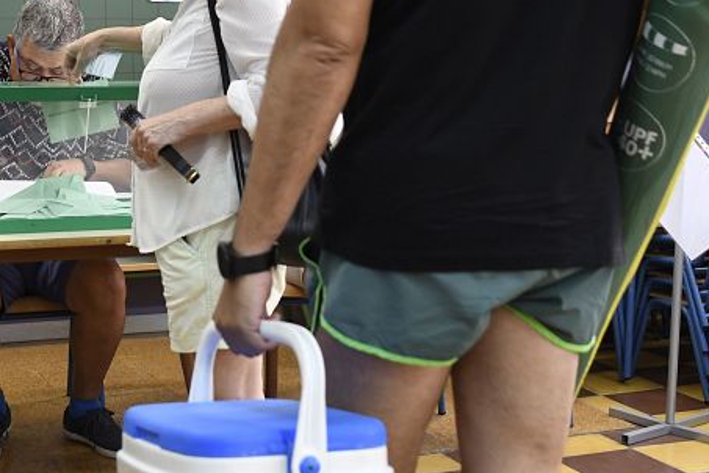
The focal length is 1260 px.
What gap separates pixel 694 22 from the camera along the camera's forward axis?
5.05 feet

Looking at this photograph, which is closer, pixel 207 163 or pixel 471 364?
pixel 471 364

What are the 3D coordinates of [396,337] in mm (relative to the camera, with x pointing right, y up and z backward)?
(48, -116, -1453)

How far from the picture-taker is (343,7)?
4.44ft

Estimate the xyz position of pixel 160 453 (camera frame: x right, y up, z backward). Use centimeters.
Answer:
(-20, -23, -132)

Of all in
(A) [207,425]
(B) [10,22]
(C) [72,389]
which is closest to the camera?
(A) [207,425]

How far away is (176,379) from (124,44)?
5.94ft

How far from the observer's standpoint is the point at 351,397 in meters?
1.49

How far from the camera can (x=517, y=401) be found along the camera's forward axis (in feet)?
5.05

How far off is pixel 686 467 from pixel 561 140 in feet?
8.20

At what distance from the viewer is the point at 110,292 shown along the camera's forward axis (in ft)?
11.9

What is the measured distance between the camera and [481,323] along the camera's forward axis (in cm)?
145

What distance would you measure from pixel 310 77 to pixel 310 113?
42 millimetres

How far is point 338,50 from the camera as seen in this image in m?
1.37

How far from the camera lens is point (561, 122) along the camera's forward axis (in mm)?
1441

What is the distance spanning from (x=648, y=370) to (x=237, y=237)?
3.77 metres

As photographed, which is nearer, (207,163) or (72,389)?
(207,163)

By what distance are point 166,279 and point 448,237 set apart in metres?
1.15

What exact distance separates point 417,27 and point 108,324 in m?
2.41

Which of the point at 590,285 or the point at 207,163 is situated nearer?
the point at 590,285

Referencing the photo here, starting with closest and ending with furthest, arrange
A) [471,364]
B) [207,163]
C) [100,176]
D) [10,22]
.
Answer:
[471,364]
[207,163]
[100,176]
[10,22]

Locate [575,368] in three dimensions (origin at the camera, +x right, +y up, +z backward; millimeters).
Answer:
(269, -162, -1574)

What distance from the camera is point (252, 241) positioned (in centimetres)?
146
